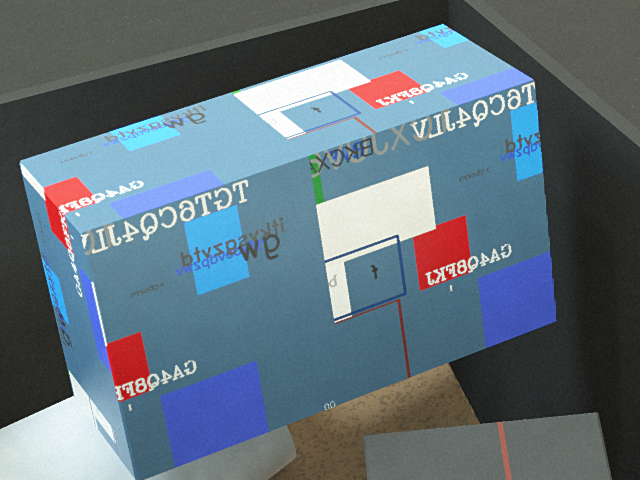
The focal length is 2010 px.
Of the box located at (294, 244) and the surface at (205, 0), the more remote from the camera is the surface at (205, 0).
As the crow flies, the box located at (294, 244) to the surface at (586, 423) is 11.7 cm.
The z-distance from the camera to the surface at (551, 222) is 80.6 cm.
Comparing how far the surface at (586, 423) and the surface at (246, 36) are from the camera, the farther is the surface at (246, 36).
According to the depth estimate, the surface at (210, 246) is 65.4 cm from the camera.
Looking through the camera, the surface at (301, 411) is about 69.5 cm away.
